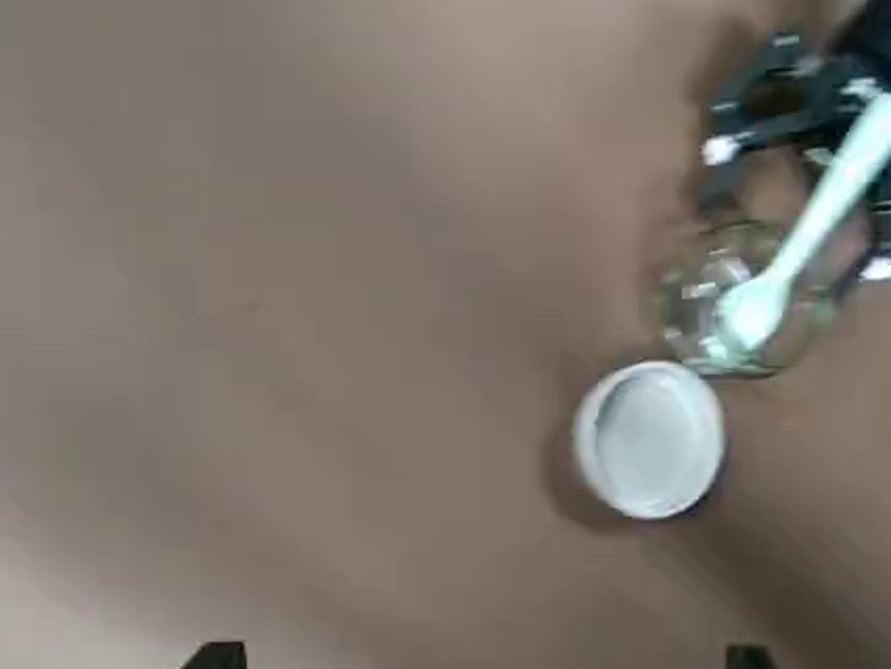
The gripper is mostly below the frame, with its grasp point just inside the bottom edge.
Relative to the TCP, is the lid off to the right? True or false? True
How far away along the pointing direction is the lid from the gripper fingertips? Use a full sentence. Moving straight along its axis, the tool tip reaches the level of the lid after 11 inches.
